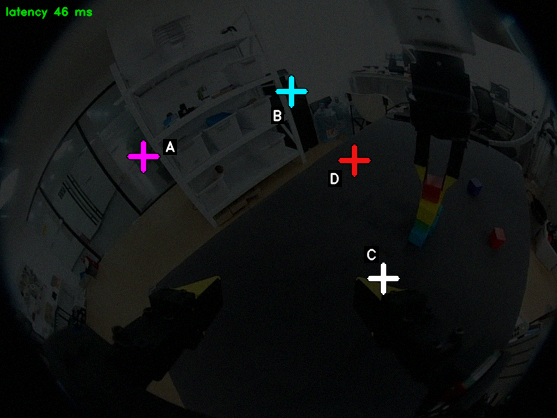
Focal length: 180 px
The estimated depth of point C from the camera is 25.8 cm.
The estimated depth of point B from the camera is 168.9 cm.
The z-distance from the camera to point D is 49.0 cm.
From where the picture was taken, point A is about 210.0 cm away.
